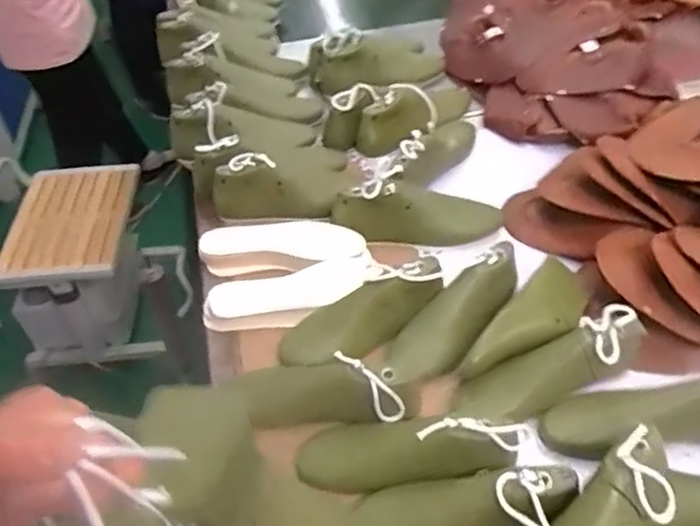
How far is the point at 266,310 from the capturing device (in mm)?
850

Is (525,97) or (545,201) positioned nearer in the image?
(545,201)

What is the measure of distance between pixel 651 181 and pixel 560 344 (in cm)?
31.7

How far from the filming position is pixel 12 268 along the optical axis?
4.632ft

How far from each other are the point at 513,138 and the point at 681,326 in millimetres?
446

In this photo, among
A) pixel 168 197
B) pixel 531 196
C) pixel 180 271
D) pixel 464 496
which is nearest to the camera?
pixel 464 496

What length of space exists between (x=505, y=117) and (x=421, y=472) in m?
0.703

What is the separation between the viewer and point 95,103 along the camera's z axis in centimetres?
201.3

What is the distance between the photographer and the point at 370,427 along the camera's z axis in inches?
28.59

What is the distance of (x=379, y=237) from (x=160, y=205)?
4.272ft

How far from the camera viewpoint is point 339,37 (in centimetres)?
121.5

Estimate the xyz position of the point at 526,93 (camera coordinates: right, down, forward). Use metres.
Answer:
(0.321, -0.308, 1.149)

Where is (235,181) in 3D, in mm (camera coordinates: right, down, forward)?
(-181, -129, 975)

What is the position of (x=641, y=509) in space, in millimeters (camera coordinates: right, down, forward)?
(271, 229, 590)

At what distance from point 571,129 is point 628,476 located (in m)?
0.672

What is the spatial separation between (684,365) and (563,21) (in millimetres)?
739

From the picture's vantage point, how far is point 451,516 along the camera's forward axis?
0.638m

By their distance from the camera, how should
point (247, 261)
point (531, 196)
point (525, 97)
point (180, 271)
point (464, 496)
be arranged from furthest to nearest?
point (180, 271)
point (525, 97)
point (531, 196)
point (247, 261)
point (464, 496)

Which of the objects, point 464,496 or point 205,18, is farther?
point 205,18

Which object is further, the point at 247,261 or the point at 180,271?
the point at 180,271

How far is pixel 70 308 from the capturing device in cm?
150.1

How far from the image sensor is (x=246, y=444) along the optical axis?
40.8cm

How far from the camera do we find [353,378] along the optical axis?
0.724m
